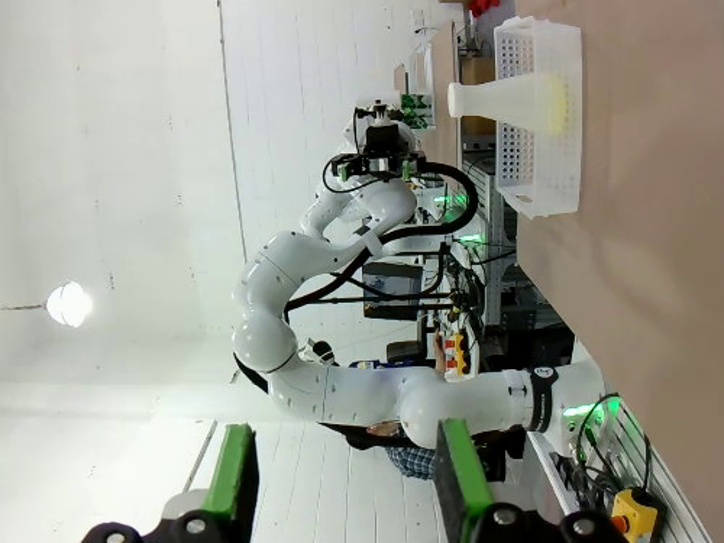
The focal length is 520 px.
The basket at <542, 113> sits 66.5 centimeters from the camera.
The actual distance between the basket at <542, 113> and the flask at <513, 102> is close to 8.7 centimeters.
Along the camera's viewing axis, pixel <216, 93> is 407.2 centimeters out.
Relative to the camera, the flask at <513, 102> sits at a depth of 74.0 centimeters.
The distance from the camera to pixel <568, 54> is 63.5 centimeters.
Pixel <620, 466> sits 83.5 centimeters from the camera.
